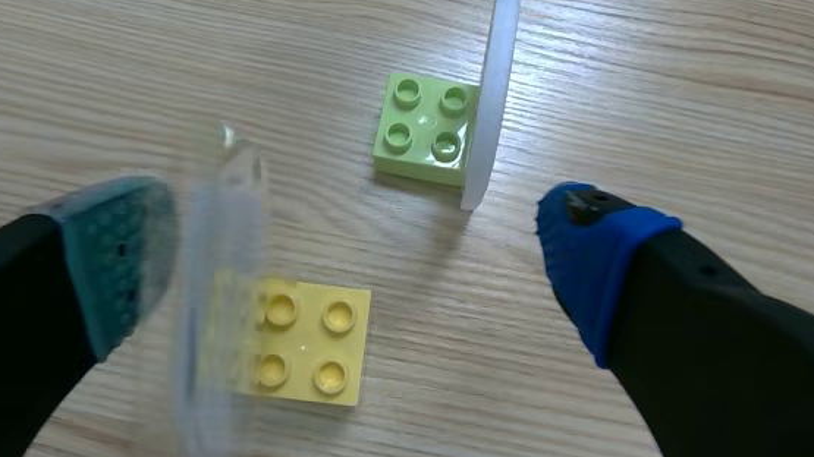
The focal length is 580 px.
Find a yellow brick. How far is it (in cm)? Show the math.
Position in the image: (301, 342)
Opposite edges: (298, 401), (313, 283)
Span in pixels = sqrt((313 - 298)**2 + (401 - 283)**2) = 119 px
Physical span ~ 3.8 cm
Distance = focal length * physical span / span in pixels = 580 * 3.8 / 119 = 18.5 cm
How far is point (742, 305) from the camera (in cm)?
7.3
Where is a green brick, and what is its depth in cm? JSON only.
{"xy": [424, 126], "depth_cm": 19.7}
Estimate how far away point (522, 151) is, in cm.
22.0
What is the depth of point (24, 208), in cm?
20.7
